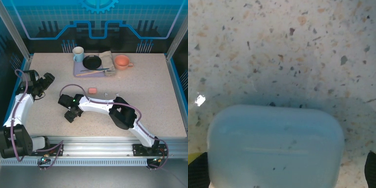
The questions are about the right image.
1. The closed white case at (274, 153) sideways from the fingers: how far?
left: 0.6 centimeters
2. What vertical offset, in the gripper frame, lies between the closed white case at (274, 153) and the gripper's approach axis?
up: 1.5 centimeters
